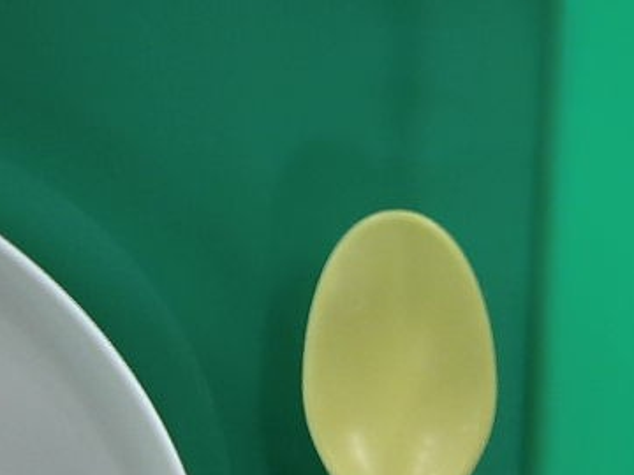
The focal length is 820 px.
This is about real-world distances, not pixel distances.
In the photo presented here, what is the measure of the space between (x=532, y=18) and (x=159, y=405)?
10.5cm

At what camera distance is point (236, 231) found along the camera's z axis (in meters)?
0.160

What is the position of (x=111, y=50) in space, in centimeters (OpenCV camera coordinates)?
(-3.9, -3.5, 15.4)

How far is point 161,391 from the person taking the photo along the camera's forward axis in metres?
0.165

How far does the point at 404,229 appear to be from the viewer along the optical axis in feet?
0.494

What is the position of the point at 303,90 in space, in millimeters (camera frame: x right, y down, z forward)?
(-3, -28, 156)

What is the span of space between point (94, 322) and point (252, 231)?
0.117 ft

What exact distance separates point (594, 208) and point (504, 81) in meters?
0.030

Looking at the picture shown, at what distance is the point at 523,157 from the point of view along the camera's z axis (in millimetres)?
159

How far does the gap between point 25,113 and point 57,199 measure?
0.017 m

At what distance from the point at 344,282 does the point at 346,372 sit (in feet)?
0.052

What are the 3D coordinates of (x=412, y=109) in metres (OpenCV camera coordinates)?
(0.019, -0.025, 0.157)

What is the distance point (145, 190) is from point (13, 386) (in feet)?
0.142

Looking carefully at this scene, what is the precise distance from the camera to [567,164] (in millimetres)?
155

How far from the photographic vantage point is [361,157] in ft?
0.521

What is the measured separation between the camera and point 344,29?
15.5cm

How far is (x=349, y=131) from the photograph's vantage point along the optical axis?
158mm

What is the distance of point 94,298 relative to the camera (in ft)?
0.529

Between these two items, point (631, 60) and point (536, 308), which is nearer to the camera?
point (631, 60)
